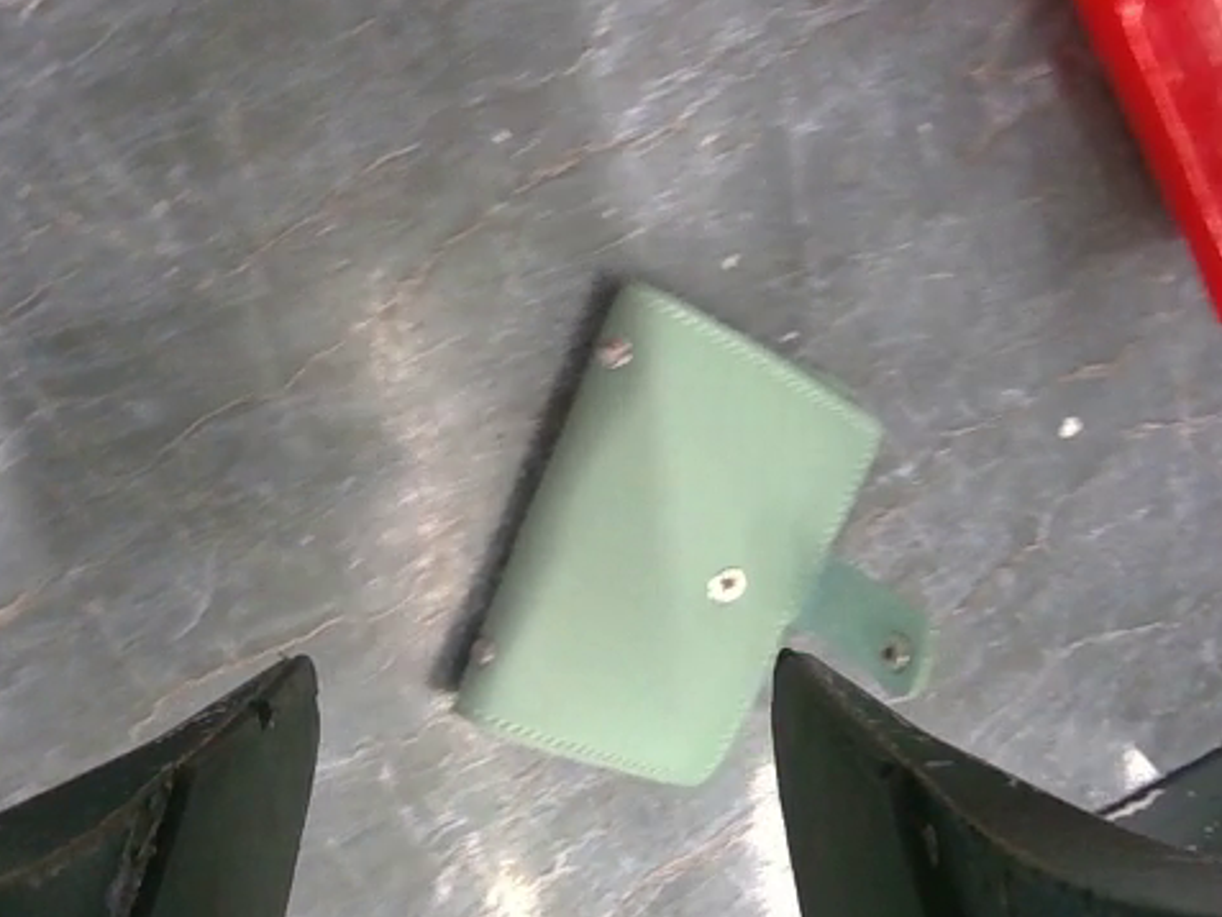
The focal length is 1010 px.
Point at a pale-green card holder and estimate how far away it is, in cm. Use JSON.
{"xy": [669, 562], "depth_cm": 23.4}
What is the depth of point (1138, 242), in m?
0.29
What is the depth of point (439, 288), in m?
0.21
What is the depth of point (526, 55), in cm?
20.3
